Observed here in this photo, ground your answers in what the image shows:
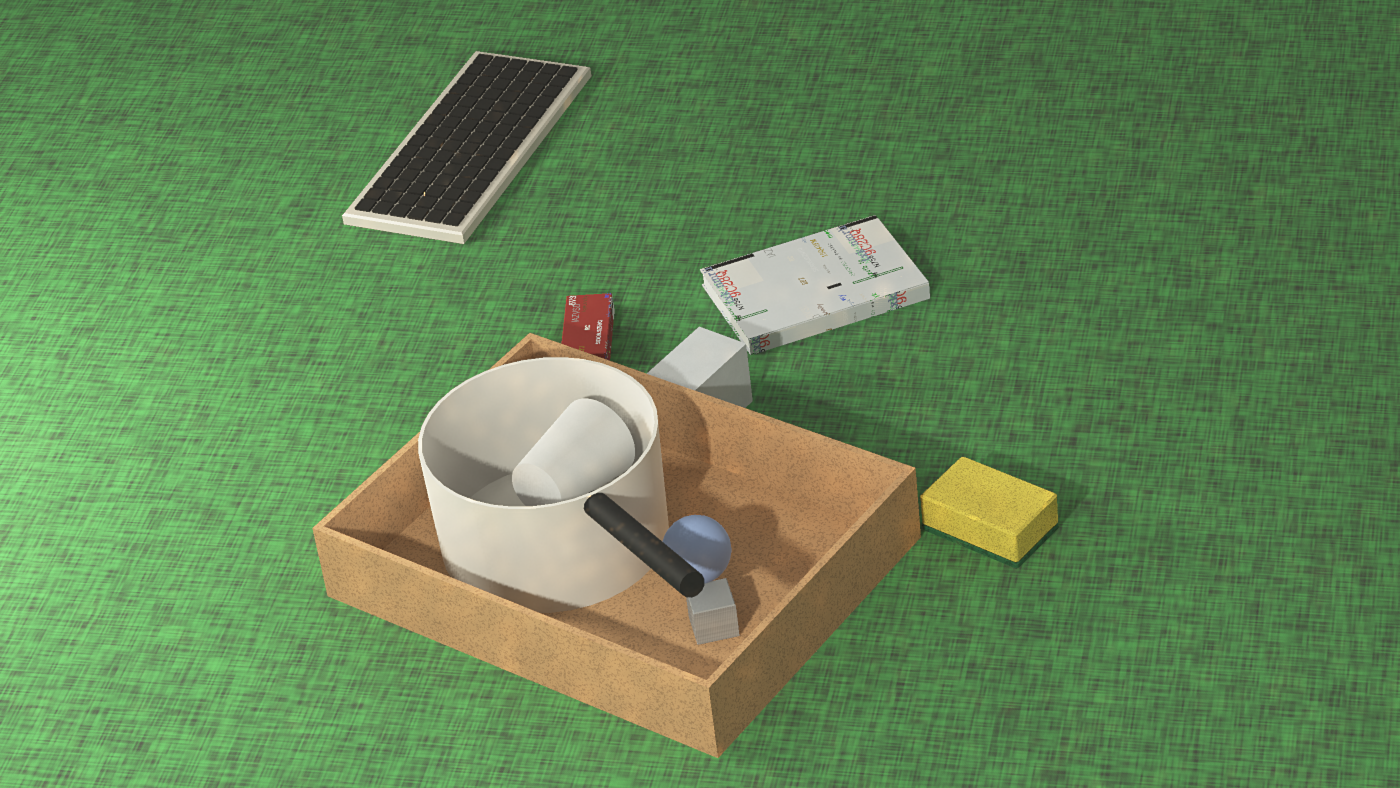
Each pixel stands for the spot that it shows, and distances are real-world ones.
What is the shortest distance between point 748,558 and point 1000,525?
21.4 centimetres

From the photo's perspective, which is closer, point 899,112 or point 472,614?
point 472,614

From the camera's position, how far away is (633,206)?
325.4 cm

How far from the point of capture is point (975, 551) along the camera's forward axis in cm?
280.6

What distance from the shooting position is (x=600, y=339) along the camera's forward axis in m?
3.055

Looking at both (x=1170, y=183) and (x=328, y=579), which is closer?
(x=328, y=579)

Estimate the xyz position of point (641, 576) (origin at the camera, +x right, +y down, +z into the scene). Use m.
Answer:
(-0.049, 0.152, 2.818)

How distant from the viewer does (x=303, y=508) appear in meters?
2.941

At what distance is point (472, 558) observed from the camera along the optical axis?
9.137 feet

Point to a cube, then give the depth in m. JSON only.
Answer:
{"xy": [713, 613], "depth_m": 2.729}

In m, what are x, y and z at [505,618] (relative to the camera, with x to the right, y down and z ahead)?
(-0.155, 0.179, 2.708)

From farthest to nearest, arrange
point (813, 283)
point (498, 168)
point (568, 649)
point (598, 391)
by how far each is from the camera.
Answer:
point (498, 168)
point (813, 283)
point (598, 391)
point (568, 649)

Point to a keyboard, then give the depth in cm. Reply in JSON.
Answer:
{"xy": [467, 147], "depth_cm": 333.3}

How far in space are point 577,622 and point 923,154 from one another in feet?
2.360

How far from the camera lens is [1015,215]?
3179 mm

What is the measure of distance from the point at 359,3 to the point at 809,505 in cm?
100.2

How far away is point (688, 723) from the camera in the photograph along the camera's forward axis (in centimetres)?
264.2

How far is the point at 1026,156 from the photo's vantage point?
3.254 m

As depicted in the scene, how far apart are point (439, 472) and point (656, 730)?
13.03 inches
